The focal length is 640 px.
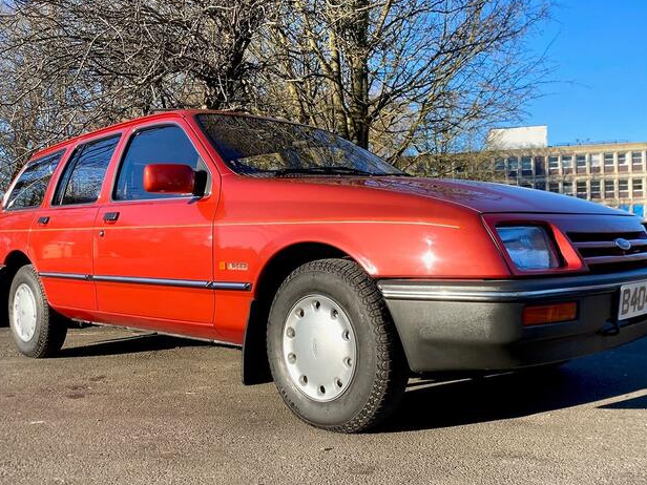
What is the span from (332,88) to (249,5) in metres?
2.56

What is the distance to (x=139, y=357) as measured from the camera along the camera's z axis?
5126 mm

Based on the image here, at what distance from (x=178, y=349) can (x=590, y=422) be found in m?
3.48

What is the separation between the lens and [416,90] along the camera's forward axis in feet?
32.7

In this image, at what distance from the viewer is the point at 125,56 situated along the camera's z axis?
24.7 ft

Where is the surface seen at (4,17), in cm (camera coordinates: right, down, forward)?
(-373, -263, 750)

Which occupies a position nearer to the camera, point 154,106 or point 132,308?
point 132,308

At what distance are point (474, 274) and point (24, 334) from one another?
161 inches

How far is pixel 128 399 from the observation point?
373 centimetres

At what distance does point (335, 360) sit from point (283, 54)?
6.53m

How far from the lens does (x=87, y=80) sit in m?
8.05

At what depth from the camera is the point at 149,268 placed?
381cm

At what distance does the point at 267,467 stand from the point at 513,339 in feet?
3.62

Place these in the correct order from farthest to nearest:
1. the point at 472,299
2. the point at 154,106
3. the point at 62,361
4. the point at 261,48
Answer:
the point at 261,48 → the point at 154,106 → the point at 62,361 → the point at 472,299

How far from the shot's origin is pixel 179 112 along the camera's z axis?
157 inches

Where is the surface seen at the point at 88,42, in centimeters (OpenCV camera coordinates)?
(-273, -233, 746)

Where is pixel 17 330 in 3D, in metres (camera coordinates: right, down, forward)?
(-2.54, 0.73, 5.27)

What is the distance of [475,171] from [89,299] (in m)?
16.7

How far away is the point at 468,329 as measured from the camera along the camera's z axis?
2519 mm

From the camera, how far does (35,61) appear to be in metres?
7.78

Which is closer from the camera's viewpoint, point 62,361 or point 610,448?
point 610,448

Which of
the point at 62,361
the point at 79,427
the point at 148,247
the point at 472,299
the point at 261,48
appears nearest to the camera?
the point at 472,299
